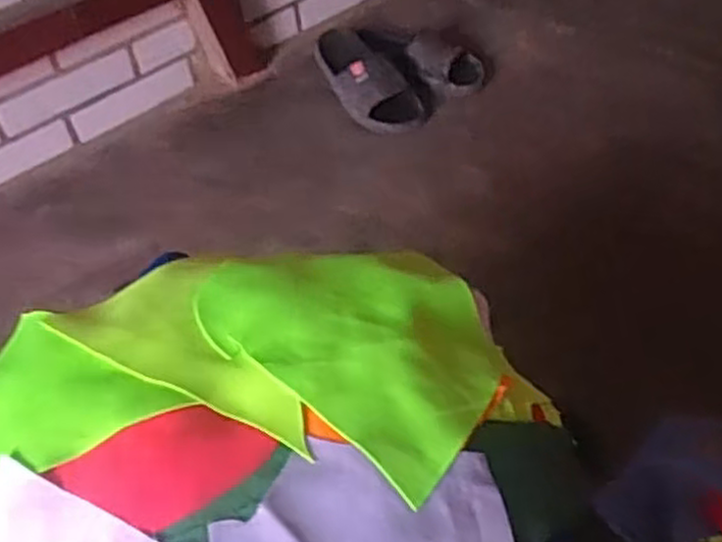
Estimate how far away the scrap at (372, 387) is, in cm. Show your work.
Edges: (219, 267), (455, 457)
True size across the view ≈ 17.9 cm
Apparent size = √((455 − 219)² + (457 − 267)²) = 303 px
Focal length ≈ 760 px
Distance = focal length × true size ÷ apparent size = 760 × 17.9 ÷ 303 = 44.9 cm
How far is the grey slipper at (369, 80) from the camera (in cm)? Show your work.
Edges: (329, 30), (402, 130)
True size across the view ≈ 21.6 cm
Apparent size = √((402 − 329)² + (130 − 30)²) = 124 px
Distance = focal length × true size ÷ apparent size = 760 × 21.6 ÷ 124 = 132.4 cm
